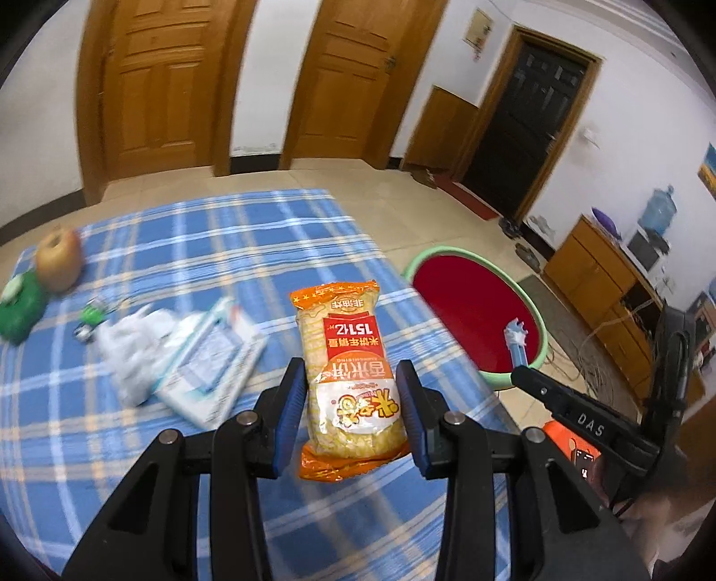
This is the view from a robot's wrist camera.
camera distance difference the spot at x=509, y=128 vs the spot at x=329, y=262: 172.9 centimeters
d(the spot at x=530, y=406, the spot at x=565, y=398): 106.4 centimeters
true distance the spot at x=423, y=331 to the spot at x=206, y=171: 180.9 centimeters
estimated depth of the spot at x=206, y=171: 148.3 centimeters
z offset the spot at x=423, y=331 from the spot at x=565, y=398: 15.7 centimeters
